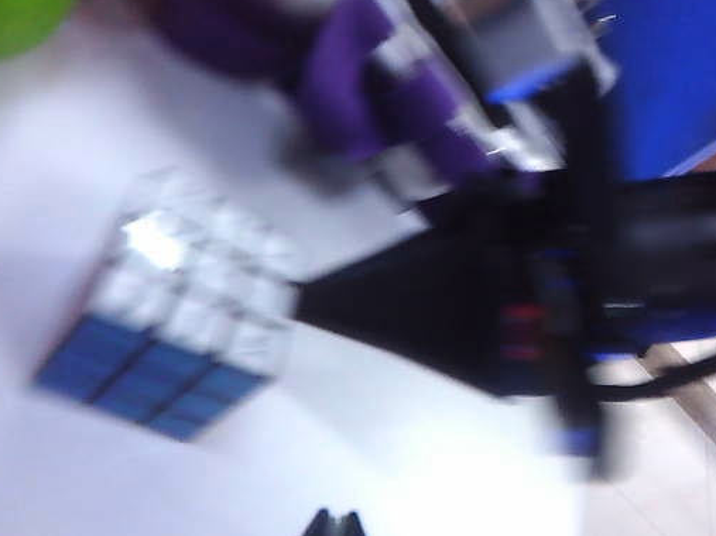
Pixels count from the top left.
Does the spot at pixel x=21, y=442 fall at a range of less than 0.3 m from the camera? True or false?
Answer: True
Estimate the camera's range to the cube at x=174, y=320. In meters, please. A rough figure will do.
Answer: 0.19
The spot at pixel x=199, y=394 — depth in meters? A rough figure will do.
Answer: 0.20
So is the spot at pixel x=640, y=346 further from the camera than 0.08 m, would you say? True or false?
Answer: True
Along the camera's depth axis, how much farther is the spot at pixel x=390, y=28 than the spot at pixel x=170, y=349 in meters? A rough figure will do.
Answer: 0.14
